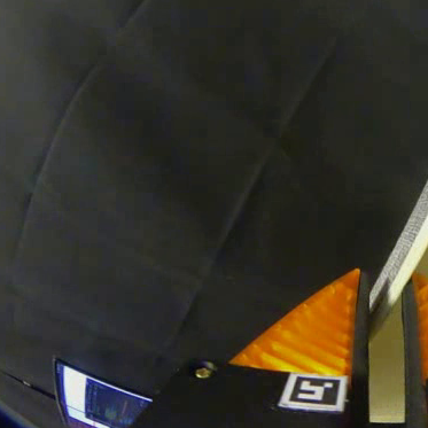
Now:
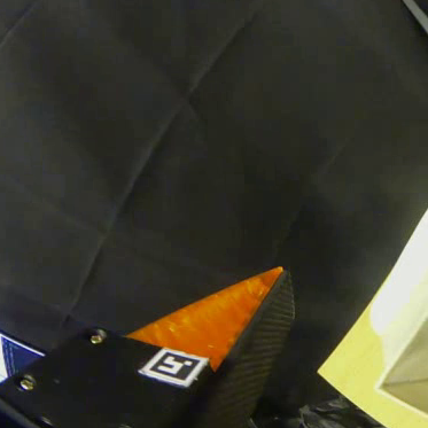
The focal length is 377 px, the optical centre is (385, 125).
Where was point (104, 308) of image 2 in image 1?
[204, 349]
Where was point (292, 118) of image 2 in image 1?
[390, 150]
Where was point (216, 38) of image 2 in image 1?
[301, 75]
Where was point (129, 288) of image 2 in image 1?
[227, 332]
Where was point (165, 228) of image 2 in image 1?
[266, 272]
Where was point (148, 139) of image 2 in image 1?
[241, 184]
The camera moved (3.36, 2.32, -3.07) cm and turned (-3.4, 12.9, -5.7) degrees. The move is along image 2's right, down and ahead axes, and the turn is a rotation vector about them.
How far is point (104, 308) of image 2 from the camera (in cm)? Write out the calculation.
Match in image 1: (204, 349)
Lens distortion: too large to triangulate
Depth by eye ≈ 53.8 cm
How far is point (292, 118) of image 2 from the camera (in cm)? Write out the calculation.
Match in image 1: (390, 150)
Lens distortion: too large to triangulate
Depth by eye ≈ 81.4 cm
